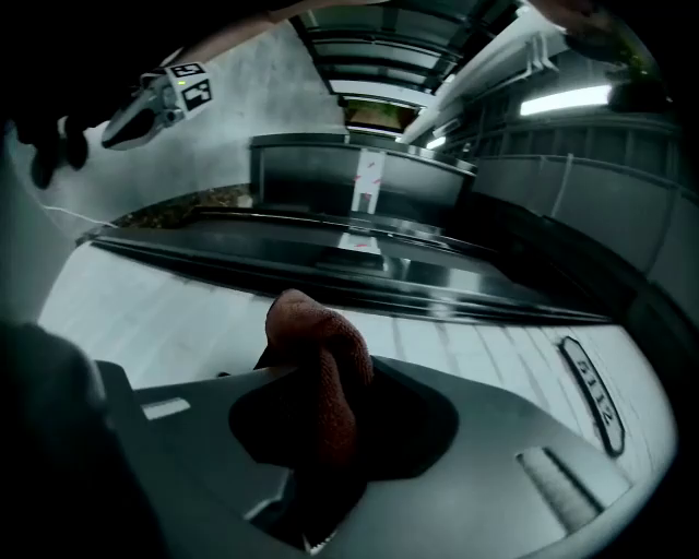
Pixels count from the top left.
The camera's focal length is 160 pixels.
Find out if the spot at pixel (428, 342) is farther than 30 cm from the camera No
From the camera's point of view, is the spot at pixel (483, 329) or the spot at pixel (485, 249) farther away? The spot at pixel (485, 249)
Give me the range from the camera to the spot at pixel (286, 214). 108.4 cm
